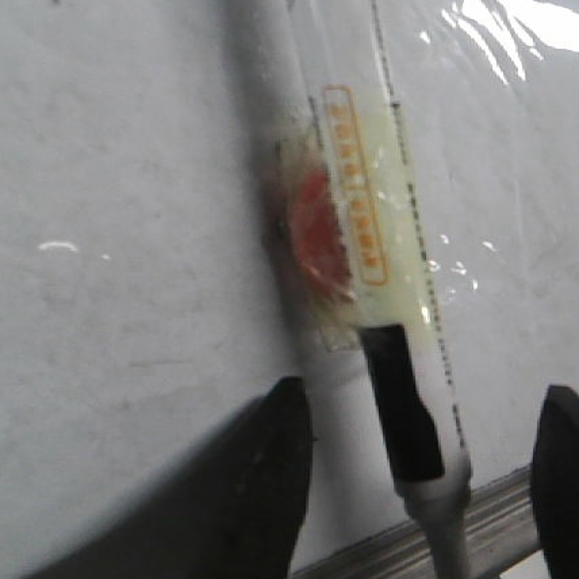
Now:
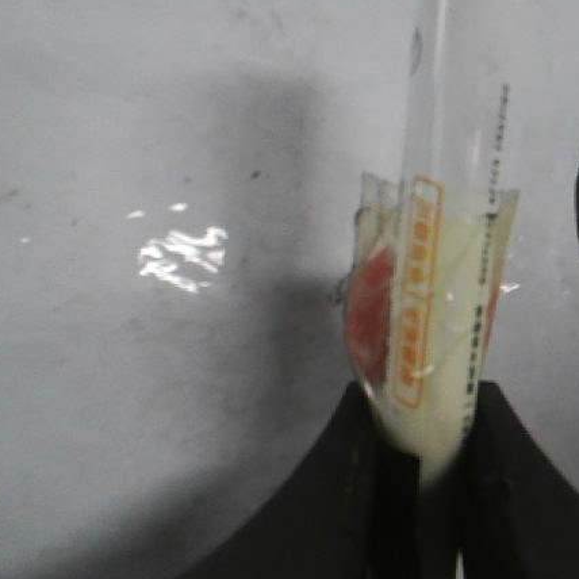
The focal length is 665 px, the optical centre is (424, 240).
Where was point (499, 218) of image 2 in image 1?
moved
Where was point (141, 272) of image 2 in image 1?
out of view
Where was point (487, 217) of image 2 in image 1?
moved
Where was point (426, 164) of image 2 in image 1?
moved
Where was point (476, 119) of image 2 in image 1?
moved
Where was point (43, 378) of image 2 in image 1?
out of view
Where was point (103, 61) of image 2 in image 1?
out of view
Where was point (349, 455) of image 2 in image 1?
on the gripper
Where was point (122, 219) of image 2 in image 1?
out of view
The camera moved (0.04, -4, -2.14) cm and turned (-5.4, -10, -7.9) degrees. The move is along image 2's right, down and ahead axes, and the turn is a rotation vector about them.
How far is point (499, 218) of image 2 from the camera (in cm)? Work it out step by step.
Same point in image 1: it moved, so can't triangulate
Depth by eye ≈ 8.8 cm
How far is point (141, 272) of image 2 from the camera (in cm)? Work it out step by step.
Same point in image 1: out of view, so can't triangulate
Depth by eye ≈ 12.2 cm
